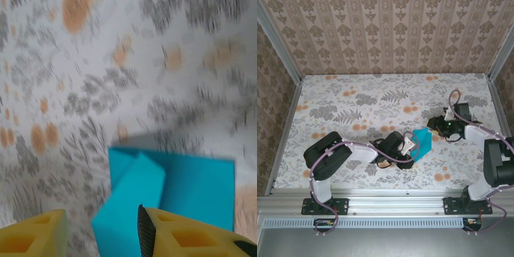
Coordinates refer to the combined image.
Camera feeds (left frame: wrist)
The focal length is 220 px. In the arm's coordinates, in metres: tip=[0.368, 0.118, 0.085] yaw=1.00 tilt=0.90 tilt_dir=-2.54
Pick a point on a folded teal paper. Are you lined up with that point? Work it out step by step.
Folded teal paper: at (189, 185)
Going straight down, the gripper lands at: (188, 179)
Offset right in the picture ~ 0.001 m
Offset up in the picture ~ -0.004 m
Picture right, in the arm's axes = (cos(yaw), sin(yaw)) = (cos(1.00), sin(1.00)) = (0.540, 0.841)
Picture up, in the arm's axes = (-sin(yaw), cos(yaw)) = (-0.841, 0.540)
Move = offset right * picture right + offset up * picture up = 0.001 * (0.540, 0.841) + (-0.004) * (-0.841, 0.540) = (0.004, -0.001) m
Goal = tip + move = (0.368, 0.118) + (0.004, -0.001) = (0.372, 0.117) m
Distance to move = sqrt(0.004**2 + (-0.001)**2) = 0.004 m
Lined up (within 0.02 m)? 0.004 < 0.02, so yes
